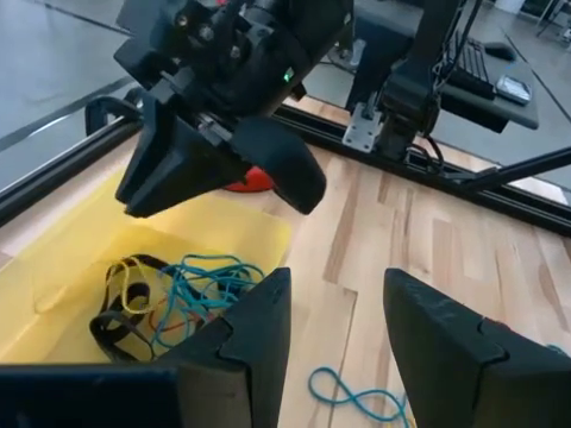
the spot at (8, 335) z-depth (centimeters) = 30.7
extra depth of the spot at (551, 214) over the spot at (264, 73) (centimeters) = 38.1
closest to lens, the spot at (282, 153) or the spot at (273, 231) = spot at (282, 153)
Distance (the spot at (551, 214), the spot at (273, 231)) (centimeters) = 51.0
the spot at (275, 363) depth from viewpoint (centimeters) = 8.0
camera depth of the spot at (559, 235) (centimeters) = 60.4
